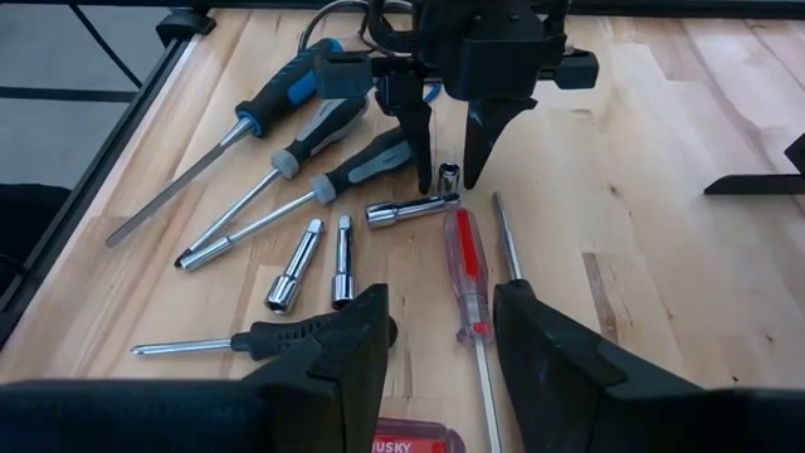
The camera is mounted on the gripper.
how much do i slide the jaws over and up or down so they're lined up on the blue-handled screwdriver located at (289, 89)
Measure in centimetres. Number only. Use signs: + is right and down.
[-10.8, -4.5]
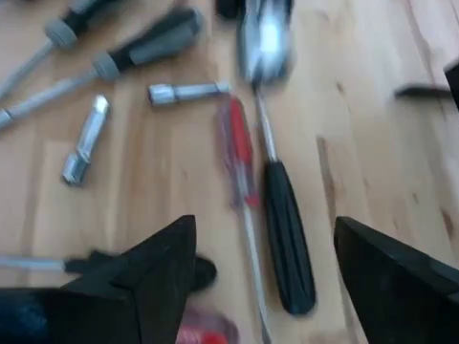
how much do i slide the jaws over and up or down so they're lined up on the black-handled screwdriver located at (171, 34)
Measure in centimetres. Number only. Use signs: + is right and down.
[-6.4, -7.4]
